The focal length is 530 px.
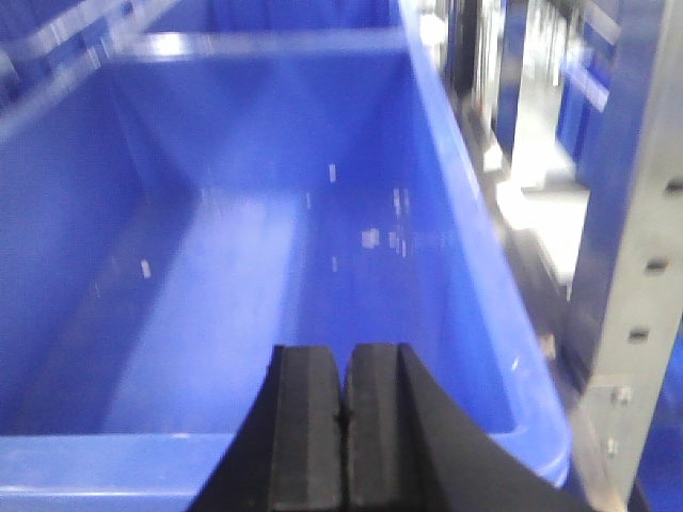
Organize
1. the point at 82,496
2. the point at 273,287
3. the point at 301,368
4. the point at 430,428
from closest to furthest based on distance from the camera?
the point at 430,428 → the point at 301,368 → the point at 82,496 → the point at 273,287

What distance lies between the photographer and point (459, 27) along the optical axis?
86.3 centimetres

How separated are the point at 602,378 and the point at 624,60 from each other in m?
0.20

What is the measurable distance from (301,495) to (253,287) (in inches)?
16.89

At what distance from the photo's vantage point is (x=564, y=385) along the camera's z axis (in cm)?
37.3

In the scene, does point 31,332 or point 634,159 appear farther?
point 31,332

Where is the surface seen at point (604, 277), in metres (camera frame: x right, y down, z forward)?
(0.161, 0.025, 0.328)

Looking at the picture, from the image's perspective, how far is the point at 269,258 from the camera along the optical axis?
528 millimetres

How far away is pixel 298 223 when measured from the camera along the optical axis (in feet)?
1.88

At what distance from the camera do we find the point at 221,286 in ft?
1.63

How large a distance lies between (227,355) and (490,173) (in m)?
0.38

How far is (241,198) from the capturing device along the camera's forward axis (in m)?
0.61

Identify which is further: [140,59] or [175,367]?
[140,59]

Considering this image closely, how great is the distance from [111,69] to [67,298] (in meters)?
0.24

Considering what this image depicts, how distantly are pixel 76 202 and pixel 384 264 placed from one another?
0.29 metres

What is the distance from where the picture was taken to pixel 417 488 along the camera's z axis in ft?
0.25

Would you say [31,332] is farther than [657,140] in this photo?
Yes

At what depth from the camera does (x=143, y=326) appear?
45.9cm

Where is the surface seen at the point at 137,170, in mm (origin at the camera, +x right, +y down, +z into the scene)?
(-232, -77, 603)

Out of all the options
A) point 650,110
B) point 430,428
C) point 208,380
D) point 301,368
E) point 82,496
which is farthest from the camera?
point 208,380

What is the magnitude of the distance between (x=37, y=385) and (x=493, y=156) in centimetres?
55.0

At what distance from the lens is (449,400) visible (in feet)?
0.29

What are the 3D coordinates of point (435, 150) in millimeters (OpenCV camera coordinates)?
(62, -57, 350)
